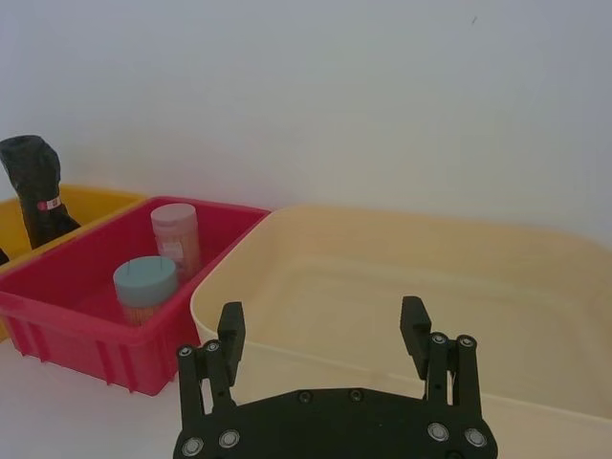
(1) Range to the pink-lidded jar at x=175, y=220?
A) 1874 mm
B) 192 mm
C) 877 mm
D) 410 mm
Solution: D
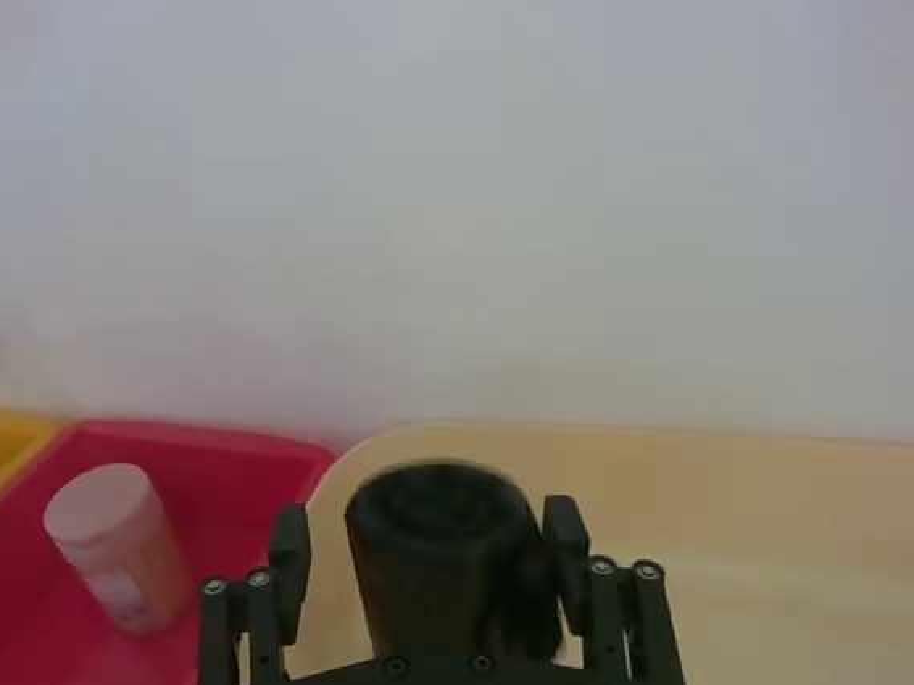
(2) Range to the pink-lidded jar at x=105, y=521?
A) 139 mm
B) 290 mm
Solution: B
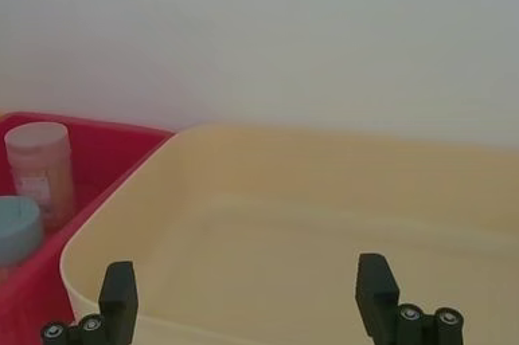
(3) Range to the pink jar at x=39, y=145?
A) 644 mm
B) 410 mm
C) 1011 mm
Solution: B
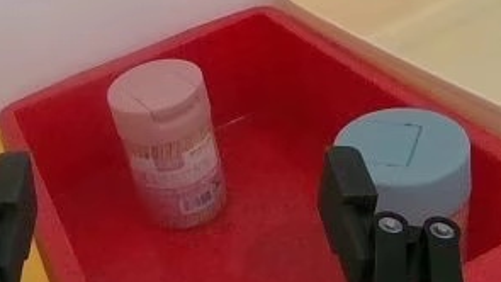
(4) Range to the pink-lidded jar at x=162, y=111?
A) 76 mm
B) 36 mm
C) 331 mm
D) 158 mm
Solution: C
